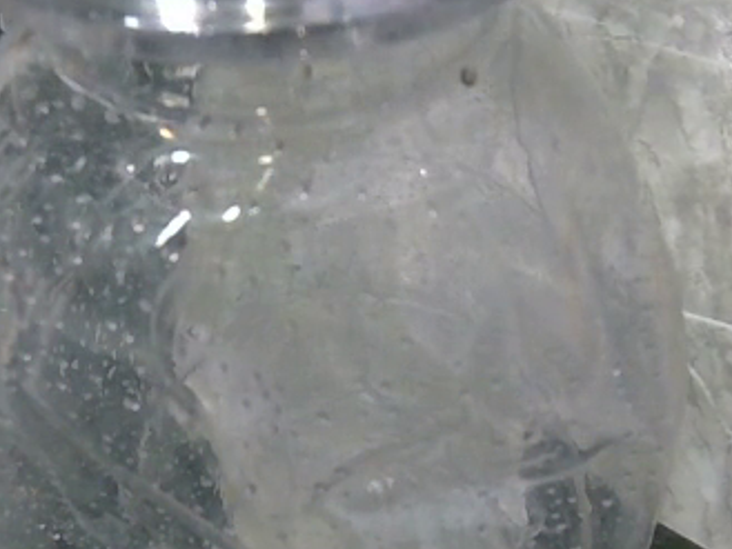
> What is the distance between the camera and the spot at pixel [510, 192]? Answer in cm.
~28.1 cm.
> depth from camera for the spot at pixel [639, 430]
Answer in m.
~0.262 m.
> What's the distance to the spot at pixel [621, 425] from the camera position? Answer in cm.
~26.3 cm.
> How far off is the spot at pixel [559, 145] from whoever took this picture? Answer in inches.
~11.2 in.
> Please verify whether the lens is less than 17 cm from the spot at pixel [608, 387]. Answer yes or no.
No.
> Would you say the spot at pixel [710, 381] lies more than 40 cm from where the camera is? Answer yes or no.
No.
